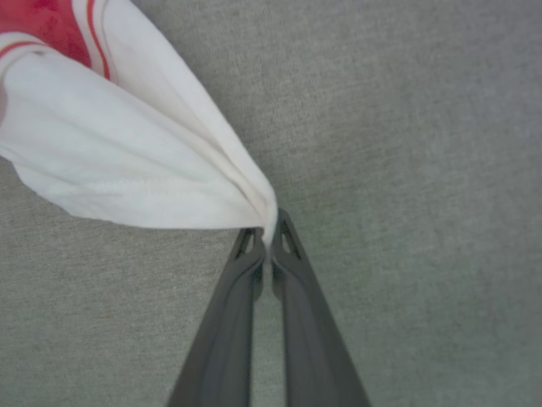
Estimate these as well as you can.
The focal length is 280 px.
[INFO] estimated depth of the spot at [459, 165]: 4.6 inches
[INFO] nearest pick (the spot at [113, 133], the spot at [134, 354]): The spot at [113, 133]
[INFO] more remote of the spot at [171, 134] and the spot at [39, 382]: The spot at [39, 382]
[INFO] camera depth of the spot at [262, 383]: 5.0 inches
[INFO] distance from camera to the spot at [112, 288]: 5.2 inches
